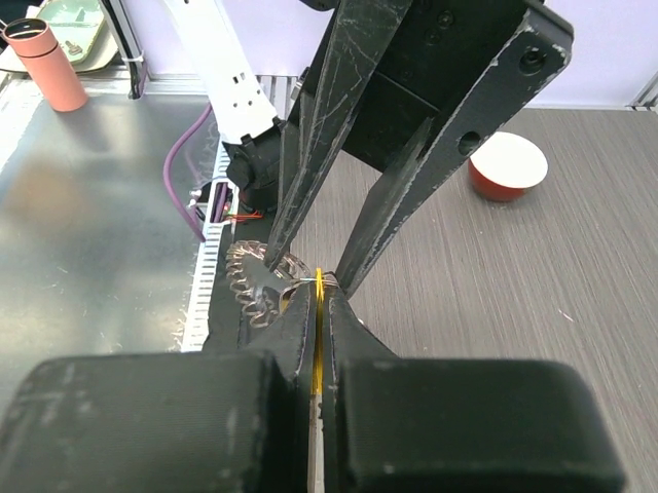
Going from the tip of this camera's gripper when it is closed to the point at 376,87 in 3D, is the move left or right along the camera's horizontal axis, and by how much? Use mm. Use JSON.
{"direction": "right", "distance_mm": 22}

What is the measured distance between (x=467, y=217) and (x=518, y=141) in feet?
0.48

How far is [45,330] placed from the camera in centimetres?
49.6

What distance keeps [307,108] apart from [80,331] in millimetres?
470

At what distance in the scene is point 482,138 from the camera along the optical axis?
0.476 ft

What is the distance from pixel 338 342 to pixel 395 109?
119 mm

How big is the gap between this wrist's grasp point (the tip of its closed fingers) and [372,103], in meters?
0.09

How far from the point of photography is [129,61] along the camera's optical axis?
714 mm

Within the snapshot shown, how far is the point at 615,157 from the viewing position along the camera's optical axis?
699 millimetres

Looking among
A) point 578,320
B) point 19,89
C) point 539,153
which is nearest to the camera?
point 578,320

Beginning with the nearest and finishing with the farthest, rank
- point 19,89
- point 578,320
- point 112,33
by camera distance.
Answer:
point 578,320 < point 112,33 < point 19,89

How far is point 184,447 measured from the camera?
3.0cm

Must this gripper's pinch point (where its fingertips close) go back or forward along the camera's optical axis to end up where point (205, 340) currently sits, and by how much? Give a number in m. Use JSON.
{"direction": "forward", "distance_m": 0.347}

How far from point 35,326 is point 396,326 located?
454 mm

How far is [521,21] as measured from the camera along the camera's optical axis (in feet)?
0.42

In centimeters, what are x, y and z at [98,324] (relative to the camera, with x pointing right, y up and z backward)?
(-29.2, -9.8, -50.2)

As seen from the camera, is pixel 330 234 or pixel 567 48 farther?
pixel 330 234

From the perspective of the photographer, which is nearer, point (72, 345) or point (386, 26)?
point (386, 26)

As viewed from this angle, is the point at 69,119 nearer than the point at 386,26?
No

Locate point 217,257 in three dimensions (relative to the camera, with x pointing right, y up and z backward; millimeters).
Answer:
(-157, -16, -559)

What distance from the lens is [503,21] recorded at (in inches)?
5.27

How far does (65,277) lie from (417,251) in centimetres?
48.5

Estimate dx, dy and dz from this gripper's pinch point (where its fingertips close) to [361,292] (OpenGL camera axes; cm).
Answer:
(4.4, -4.4, -39.3)

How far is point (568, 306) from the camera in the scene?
0.54m

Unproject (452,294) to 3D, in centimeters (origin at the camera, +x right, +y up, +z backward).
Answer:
(16.5, -6.5, -54.4)

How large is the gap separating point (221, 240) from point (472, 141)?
0.47m

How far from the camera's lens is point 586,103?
820 mm
